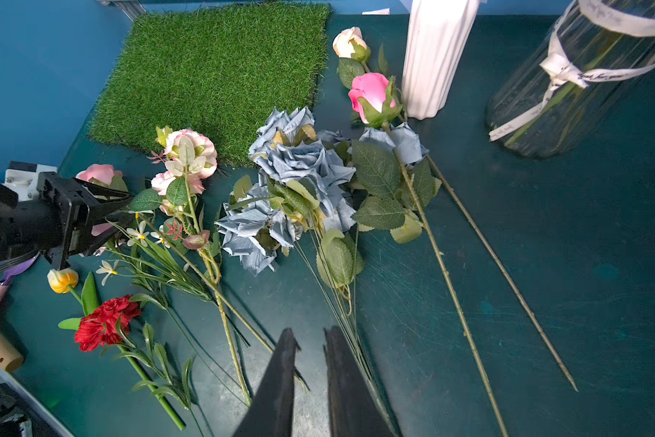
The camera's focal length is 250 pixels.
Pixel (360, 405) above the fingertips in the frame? no
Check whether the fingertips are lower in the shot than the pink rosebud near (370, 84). yes
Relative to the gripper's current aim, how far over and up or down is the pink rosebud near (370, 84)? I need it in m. 0.070 m to the right / 0.082 m up
